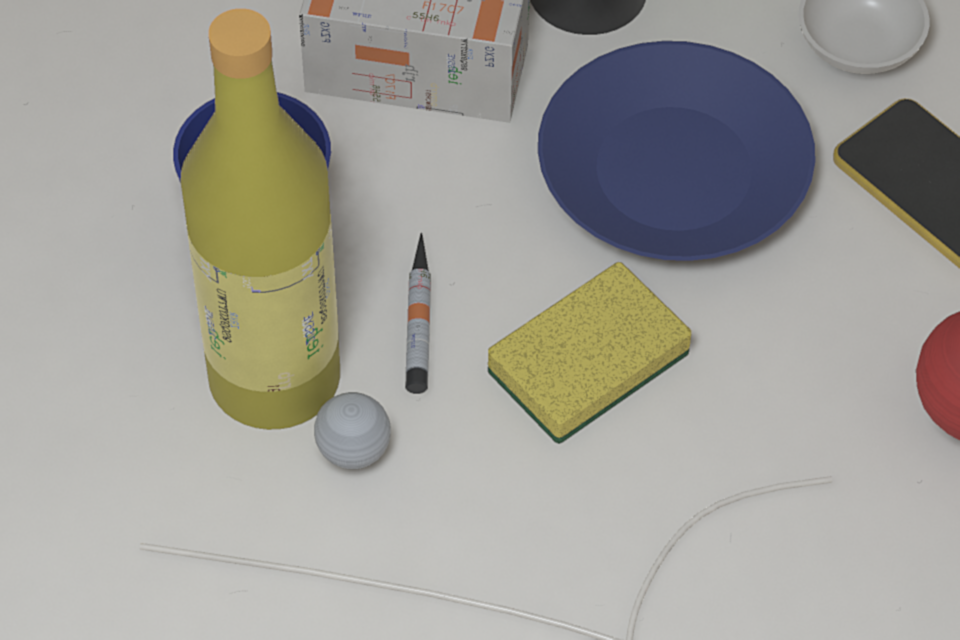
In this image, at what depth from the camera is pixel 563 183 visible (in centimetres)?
161.4

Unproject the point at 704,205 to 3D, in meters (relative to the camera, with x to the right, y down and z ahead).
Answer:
(0.134, -0.068, 1.623)

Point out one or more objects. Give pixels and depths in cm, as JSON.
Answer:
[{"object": "sponge", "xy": [588, 352], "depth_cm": 153.9}, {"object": "bottle", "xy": [260, 241], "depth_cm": 138.7}]

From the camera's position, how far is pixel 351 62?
1642 mm

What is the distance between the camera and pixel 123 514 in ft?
4.940

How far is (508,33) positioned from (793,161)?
0.613ft

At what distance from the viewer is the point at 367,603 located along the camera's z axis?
1475 mm

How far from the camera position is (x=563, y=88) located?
1.647 m

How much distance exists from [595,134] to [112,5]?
32.0 centimetres

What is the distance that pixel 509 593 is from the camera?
1479 millimetres

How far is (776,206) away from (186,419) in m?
0.369

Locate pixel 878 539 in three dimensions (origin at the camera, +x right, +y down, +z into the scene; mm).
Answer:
(220, 121, 1500)

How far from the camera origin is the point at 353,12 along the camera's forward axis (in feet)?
5.297

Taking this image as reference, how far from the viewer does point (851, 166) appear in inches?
64.37

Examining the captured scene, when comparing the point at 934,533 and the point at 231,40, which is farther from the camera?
the point at 934,533

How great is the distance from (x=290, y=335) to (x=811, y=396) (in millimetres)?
306

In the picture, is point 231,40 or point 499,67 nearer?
point 231,40

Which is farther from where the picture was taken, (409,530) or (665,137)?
(665,137)
